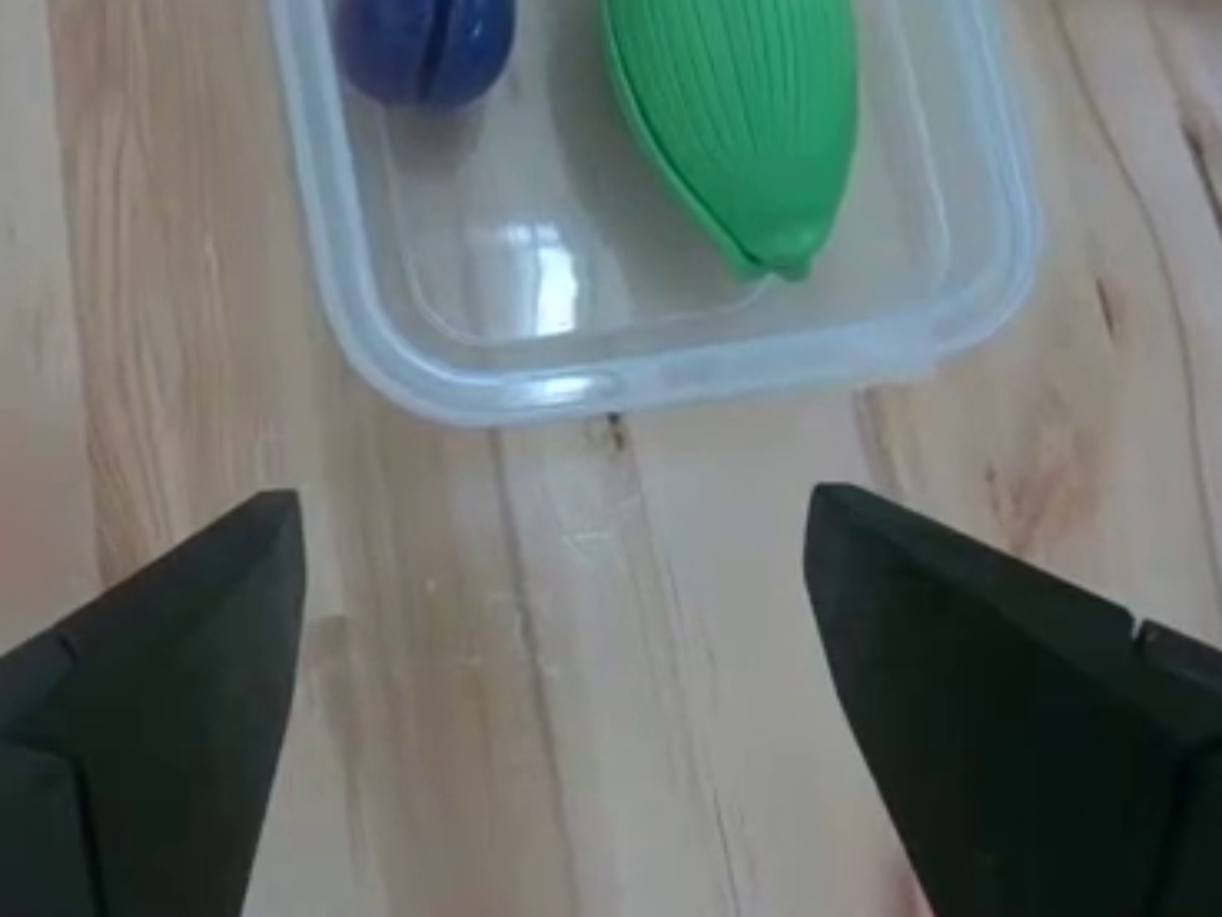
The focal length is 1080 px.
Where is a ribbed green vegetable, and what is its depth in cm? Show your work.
Pixel: (728, 21)
Endpoints: (613, 59), (847, 10)
Apparent size = √((847 − 613)² + (59 − 10)²) = 239 px
Physical size ≈ 4.2 cm
Distance = focal length × physical size ÷ apparent size = 1080 × 4.2 ÷ 239 = 19.0 cm
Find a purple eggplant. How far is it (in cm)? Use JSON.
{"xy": [426, 8], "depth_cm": 19.2}
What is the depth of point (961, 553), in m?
0.09
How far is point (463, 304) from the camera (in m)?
0.22
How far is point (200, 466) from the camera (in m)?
0.20
